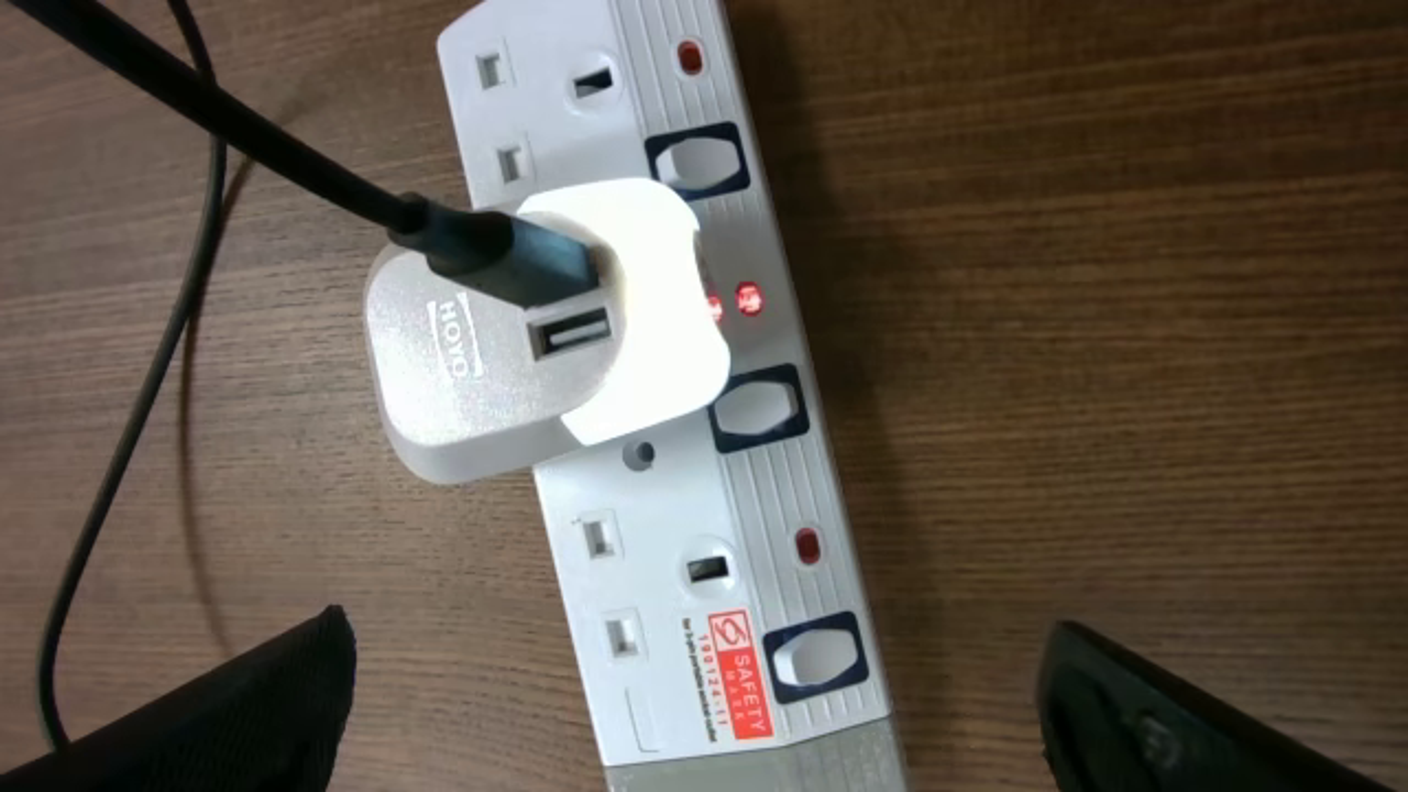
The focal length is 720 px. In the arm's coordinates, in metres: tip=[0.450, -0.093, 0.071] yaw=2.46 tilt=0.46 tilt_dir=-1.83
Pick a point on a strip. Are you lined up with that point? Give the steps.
Strip: at (658, 548)
Going straight down, the gripper lands at: (751, 557)
Error right in the picture ~ -0.020 m
Error up in the picture ~ 0.001 m
Picture right, in the arm's axes = (cos(yaw), sin(yaw)) = (cos(2.46), sin(2.46)) = (-0.777, 0.630)
Picture up, in the arm's axes = (-sin(yaw), cos(yaw)) = (-0.630, -0.777)
Move = error right * picture right + error up * picture up = -0.020 * (-0.777, 0.630) + 0.001 * (-0.630, -0.777) = (0.015, -0.013) m
Target = tip + move = (0.450, -0.093) + (0.015, -0.013) = (0.465, -0.106) m
Length of the move = sqrt(0.015**2 + (-0.013)**2) = 0.01985 m
Lined up (within 0.02 m)? 0.01985 < 0.02, so yes
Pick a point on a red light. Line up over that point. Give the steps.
Red light: at (751, 298)
Going straight down, the gripper lands at: (751, 557)
Error right in the picture ~ -0.001 m
Error up in the picture ~ 0.055 m
Picture right, in the arm's axes = (cos(yaw), sin(yaw)) = (cos(2.46), sin(2.46)) = (-0.777, 0.630)
Picture up, in the arm's axes = (-sin(yaw), cos(yaw)) = (-0.630, -0.777)
Move = error right * picture right + error up * picture up = -0.001 * (-0.777, 0.630) + 0.055 * (-0.630, -0.777) = (-0.034, -0.043) m
Target = tip + move = (0.450, -0.093) + (-0.034, -0.043) = (0.416, -0.136) m
Length of the move = sqrt((-0.034)**2 + (-0.043)**2) = 0.055 m
Lined up to begin with (within 0.02 m)? 0.055 >= 0.02, so no
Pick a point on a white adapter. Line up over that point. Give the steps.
White adapter: at (540, 331)
Going straight down, the gripper lands at: (751, 557)
Error right in the picture ~ -0.033 m
Error up in the picture ~ 0.045 m
Picture right, in the arm's axes = (cos(yaw), sin(yaw)) = (cos(2.46), sin(2.46)) = (-0.777, 0.630)
Picture up, in the arm's axes = (-sin(yaw), cos(yaw)) = (-0.630, -0.777)
Move = error right * picture right + error up * picture up = -0.033 * (-0.777, 0.630) + 0.045 * (-0.630, -0.777) = (-0.003, -0.056) m
Target = tip + move = (0.450, -0.093) + (-0.003, -0.056) = (0.447, -0.149) m
Length of the move = sqrt((-0.003)**2 + (-0.056)**2) = 0.056 m
Lined up to begin with (within 0.02 m)? 0.056 >= 0.02, so no
